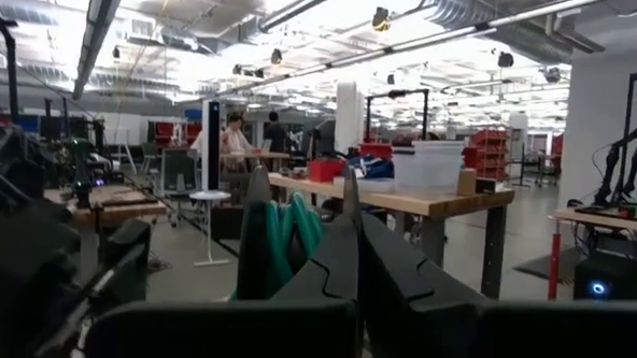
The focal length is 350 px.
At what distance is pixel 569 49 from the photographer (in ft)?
16.077

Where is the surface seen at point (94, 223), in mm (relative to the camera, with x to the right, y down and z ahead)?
(-1236, 242, 1911)

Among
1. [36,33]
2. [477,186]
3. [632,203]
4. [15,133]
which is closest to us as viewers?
[15,133]

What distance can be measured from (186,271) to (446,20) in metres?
3.936

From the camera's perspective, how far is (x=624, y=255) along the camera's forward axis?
2.334m

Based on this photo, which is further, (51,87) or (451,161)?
(51,87)

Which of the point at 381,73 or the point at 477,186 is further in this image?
the point at 381,73

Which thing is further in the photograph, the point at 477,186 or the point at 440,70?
the point at 440,70

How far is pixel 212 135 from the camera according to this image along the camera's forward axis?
3460 mm

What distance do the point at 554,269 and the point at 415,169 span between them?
1929 millimetres

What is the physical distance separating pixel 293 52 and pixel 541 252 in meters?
4.426

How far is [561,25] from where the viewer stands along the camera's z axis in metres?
4.364

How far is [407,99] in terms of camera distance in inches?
167.85

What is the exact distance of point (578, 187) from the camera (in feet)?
15.631

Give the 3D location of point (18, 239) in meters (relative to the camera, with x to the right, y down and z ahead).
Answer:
(-0.178, 0.036, 0.206)

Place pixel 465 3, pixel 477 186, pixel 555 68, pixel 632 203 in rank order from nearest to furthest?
pixel 477 186 → pixel 632 203 → pixel 465 3 → pixel 555 68

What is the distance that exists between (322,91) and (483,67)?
2.505 m

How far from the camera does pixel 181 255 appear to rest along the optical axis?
3.708m

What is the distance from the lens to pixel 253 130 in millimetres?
5504

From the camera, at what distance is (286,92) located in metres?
5.786

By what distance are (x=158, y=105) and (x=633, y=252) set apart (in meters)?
5.572

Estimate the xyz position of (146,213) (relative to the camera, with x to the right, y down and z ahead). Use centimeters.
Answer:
(-102.1, 20.4, 206.8)

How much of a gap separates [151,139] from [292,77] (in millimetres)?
2373
